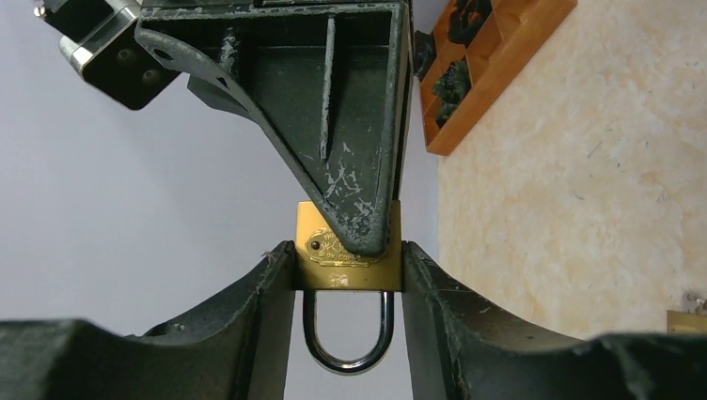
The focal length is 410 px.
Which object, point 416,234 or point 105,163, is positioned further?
point 416,234

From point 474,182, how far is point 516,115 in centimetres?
13.6

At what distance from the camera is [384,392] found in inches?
28.12

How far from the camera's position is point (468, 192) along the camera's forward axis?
0.711 metres

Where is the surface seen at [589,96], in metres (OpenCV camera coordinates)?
(0.278, -0.123, 0.480)

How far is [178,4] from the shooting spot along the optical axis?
5.60 inches

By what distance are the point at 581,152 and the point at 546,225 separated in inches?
3.91

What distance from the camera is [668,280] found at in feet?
1.178

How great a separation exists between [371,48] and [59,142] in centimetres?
72.9

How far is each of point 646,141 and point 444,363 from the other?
43.2 cm

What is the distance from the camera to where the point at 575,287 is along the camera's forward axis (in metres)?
0.455

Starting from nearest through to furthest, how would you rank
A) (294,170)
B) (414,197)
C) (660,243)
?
(294,170) → (660,243) → (414,197)

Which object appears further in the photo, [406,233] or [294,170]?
[406,233]

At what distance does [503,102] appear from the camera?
25.42 inches

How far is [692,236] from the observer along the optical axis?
346 millimetres

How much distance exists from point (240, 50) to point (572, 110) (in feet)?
1.575

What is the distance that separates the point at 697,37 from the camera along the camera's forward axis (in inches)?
14.52

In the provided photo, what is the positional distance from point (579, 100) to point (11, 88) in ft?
2.855

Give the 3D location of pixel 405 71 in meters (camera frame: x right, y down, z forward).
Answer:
(0.017, -0.042, 0.133)

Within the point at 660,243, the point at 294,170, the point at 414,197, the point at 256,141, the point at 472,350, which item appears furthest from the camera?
the point at 414,197

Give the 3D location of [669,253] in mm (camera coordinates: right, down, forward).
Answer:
(282, 48, 361)

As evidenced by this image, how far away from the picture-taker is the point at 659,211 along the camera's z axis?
37.7cm

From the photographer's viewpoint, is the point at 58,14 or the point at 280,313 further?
the point at 58,14
